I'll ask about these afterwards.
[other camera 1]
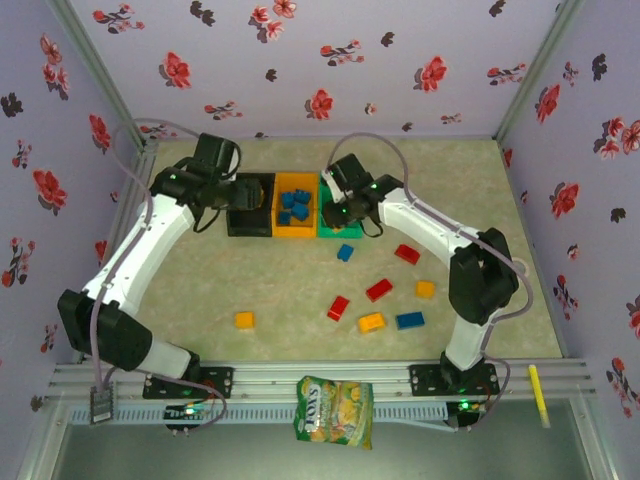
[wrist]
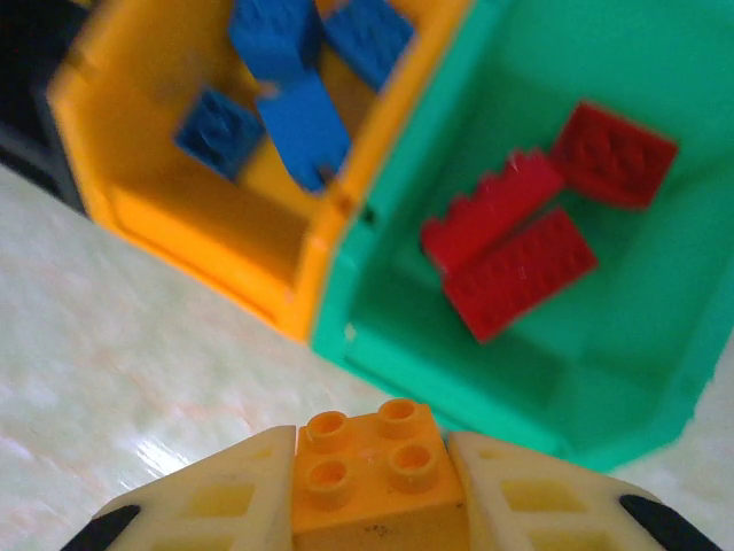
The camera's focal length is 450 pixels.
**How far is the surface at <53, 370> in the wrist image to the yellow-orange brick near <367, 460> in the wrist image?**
The distance is about 23.5 cm.

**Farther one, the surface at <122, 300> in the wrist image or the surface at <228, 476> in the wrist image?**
I think the surface at <122, 300> in the wrist image.

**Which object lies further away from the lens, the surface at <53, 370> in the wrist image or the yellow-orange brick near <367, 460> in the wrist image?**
That would be the surface at <53, 370> in the wrist image.

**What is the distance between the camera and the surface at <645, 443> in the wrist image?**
13.9 cm or so.

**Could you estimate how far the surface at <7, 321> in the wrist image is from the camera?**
24.5 cm.

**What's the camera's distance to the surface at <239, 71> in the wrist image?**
23.6 cm, roughly.

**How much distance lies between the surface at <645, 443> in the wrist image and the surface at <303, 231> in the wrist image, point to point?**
I'd say 16.8 cm.

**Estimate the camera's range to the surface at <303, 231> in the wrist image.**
Roughly 22.8 cm from the viewpoint.

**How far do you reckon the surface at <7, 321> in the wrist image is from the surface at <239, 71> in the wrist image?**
My estimate is 18.8 cm.

